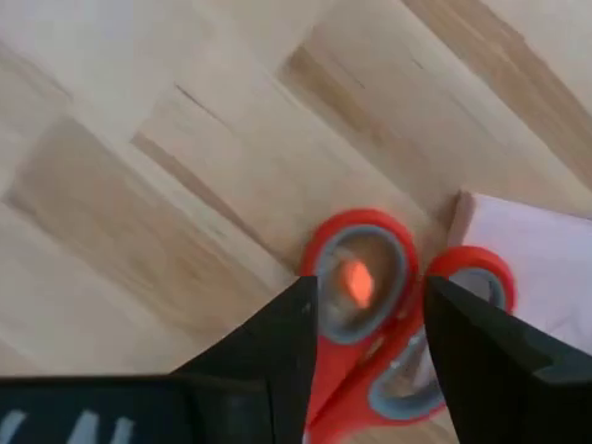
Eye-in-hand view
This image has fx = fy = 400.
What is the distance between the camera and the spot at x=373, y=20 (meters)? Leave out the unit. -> 0.118
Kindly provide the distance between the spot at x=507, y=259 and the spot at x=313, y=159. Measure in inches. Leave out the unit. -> 2.8
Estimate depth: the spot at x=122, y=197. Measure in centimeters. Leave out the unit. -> 13.5
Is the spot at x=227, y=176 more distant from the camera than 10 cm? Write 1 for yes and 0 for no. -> 1
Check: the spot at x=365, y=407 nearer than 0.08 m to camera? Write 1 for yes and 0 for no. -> 0
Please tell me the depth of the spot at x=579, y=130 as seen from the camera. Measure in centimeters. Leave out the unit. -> 12.0
